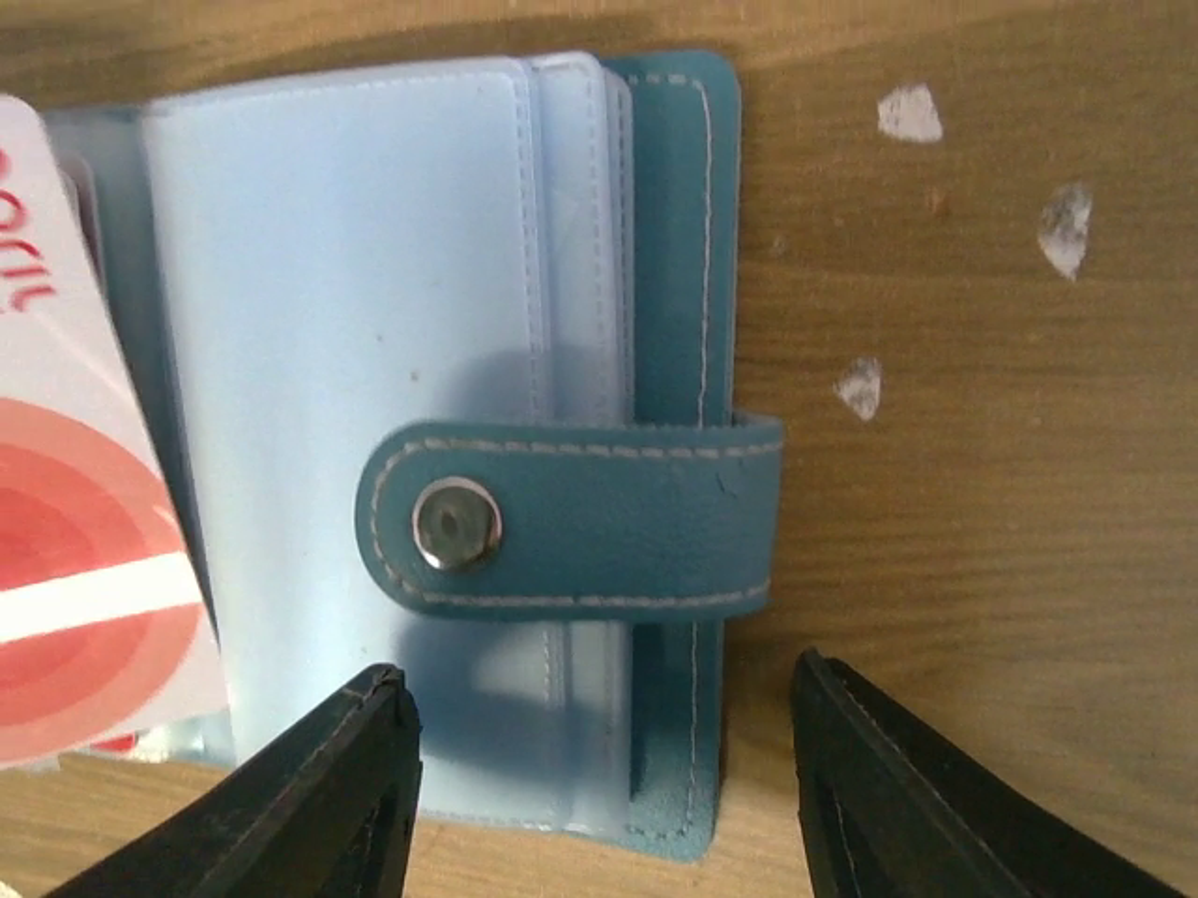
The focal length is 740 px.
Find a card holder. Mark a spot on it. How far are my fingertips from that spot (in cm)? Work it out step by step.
Where the fingertips would meet: at (605, 703), depth: about 9.6 cm
Card holder: at (575, 234), depth: about 8.1 cm
Forward = object depth - fingertip depth = 8.1 - 9.6 = -1.5 cm
Right of the fingertips: about -0.3 cm
Down from the fingertips: about -5.7 cm
Total distance = sqrt(forward^2 + right^2 + down^2) = sqrt((-1.5)^2 + (-0.3)^2 + (-5.7)^2) = 5.9 cm
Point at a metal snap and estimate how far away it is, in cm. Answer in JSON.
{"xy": [455, 515], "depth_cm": 7.5}
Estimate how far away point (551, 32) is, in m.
0.09
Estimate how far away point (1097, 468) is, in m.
0.08
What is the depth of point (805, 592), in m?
0.09
